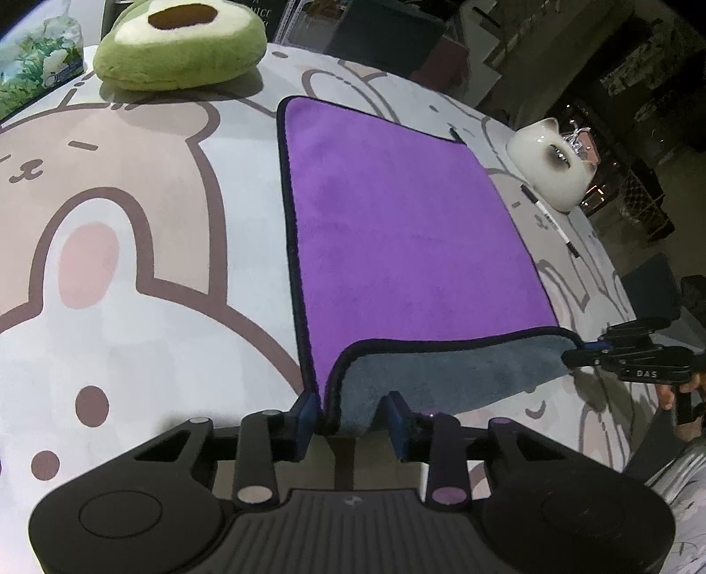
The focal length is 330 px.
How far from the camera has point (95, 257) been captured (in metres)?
0.151

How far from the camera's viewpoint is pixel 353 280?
0.217 metres

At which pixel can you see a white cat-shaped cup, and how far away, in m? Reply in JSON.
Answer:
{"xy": [551, 163], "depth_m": 0.439}

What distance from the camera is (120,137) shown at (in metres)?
0.188

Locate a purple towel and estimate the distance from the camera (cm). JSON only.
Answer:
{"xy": [406, 230], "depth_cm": 26.3}

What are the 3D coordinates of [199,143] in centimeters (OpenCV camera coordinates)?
(-12.3, -14.5, 21.8)

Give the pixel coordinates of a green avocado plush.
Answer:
[181,48]

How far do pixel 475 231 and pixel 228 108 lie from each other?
0.905 feet

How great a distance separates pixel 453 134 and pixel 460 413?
0.410 m

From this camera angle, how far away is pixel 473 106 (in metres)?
2.036

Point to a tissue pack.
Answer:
[39, 66]

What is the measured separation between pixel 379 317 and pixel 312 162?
0.473ft

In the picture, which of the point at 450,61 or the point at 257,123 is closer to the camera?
the point at 257,123

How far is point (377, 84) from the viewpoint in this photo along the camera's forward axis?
403mm

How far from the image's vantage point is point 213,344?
165 millimetres

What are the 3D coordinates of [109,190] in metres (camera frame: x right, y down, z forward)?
(-0.168, -0.092, 0.169)

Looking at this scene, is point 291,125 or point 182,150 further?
point 291,125

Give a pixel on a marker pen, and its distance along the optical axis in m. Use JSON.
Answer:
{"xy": [551, 220], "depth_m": 0.443}

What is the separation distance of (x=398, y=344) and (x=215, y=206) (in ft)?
0.498

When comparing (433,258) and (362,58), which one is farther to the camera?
(362,58)

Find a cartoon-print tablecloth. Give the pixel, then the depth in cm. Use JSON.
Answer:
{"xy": [132, 274], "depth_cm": 15.8}

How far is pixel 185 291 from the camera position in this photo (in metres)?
0.170

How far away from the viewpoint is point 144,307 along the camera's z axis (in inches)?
6.12
